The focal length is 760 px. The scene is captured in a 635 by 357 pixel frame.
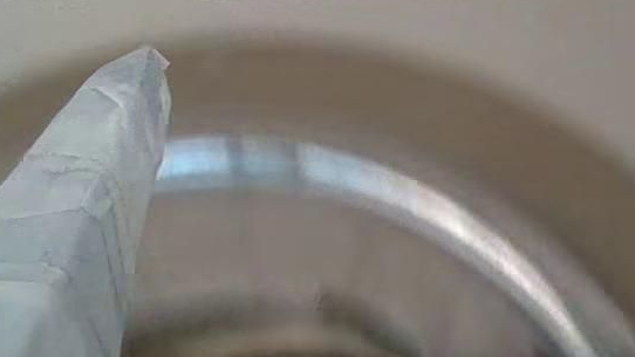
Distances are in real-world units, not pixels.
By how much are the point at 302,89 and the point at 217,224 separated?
4.5 centimetres

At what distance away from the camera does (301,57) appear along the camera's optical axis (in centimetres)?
22.6

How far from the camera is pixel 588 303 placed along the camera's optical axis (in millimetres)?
193

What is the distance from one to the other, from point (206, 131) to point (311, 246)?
0.143 ft

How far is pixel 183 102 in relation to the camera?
0.22 meters

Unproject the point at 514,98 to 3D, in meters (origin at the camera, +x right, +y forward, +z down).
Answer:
(0.059, 0.219, -0.024)

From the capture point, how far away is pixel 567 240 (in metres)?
0.20

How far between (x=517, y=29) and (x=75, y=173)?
0.17 metres

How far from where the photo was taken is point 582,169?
20.8 cm

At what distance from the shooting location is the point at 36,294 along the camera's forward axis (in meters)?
0.08

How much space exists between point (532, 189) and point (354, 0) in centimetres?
8.2

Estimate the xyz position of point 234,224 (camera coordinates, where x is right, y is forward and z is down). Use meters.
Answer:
(-0.021, 0.210, 0.012)

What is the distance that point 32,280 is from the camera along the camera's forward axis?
8.2cm

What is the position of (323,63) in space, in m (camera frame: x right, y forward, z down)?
(0.002, 0.225, -0.035)

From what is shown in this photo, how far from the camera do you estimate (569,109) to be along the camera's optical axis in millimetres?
218

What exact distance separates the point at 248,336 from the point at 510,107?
0.10m

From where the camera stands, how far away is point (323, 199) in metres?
0.21

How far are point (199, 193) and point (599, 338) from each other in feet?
0.37
